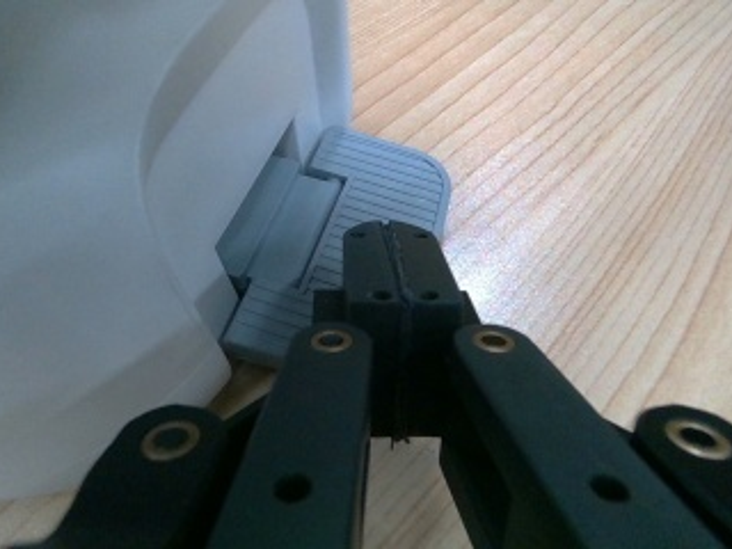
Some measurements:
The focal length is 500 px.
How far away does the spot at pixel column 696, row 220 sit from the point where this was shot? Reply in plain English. The camera sees the spot at pixel column 696, row 220 at a depth of 0.134 m.
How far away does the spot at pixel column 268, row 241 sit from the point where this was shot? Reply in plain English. The camera sees the spot at pixel column 268, row 241 at a depth of 0.120 m.
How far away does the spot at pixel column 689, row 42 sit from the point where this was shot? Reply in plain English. The camera sees the spot at pixel column 689, row 42 at a depth of 0.176 m.
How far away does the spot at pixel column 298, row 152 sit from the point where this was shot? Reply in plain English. The camera sees the spot at pixel column 298, row 152 at a depth of 0.127 m.
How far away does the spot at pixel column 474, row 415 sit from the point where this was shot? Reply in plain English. The camera sees the spot at pixel column 474, row 415 at a depth of 0.066 m.
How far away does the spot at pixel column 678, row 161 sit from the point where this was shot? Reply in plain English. The camera sees the spot at pixel column 678, row 161 at a depth of 0.146 m.
